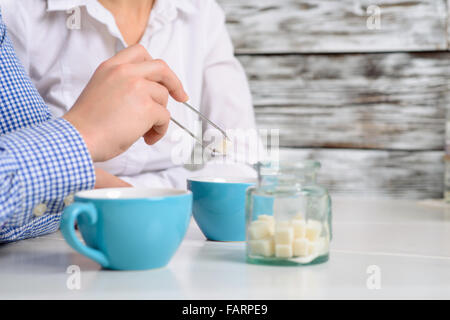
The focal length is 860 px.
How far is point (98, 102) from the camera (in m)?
0.912
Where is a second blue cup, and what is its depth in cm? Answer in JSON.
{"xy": [220, 206], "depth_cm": 95.7}
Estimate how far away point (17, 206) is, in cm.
84.5
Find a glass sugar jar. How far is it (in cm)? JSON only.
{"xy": [288, 215], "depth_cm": 84.7}
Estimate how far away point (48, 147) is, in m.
0.856
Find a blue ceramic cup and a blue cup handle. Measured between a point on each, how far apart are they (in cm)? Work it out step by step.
Blue ceramic cup: pixel (128, 226), depth: about 80.0 cm
Blue cup handle: pixel (72, 235), depth: about 78.6 cm
Offset across the image: about 5.0 cm
Depth offset = 80.0 - 78.6 = 1.4 cm
Straight-line distance = sqrt(offset across the image^2 + depth offset^2) = sqrt(5.0^2 + 1.4^2) = 5.2 cm
